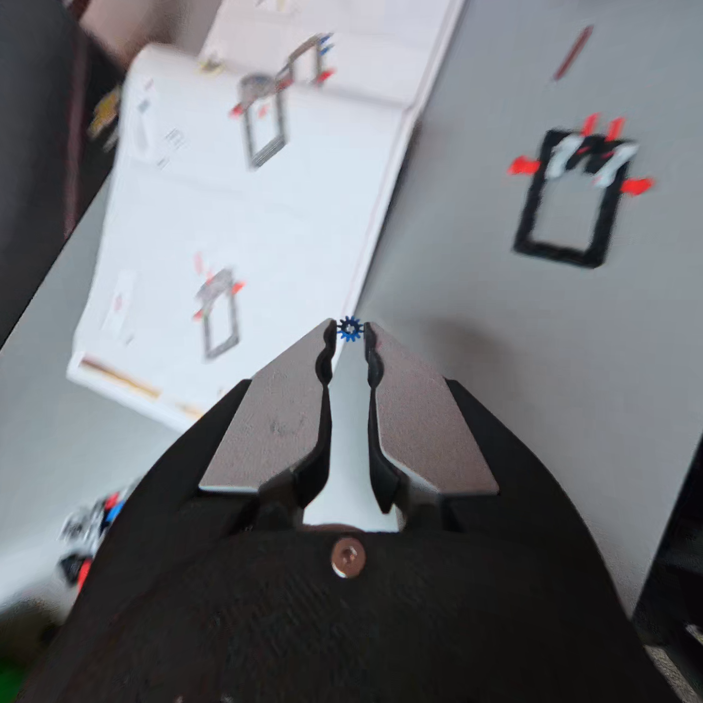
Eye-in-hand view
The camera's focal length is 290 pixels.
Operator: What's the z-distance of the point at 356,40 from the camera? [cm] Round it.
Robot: 23
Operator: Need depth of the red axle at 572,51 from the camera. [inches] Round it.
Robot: 8
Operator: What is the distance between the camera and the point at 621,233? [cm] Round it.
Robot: 20
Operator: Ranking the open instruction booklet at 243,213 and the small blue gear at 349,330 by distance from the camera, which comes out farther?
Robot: open instruction booklet
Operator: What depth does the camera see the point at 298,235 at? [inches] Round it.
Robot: 8
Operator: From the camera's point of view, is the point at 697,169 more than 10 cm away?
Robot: Yes
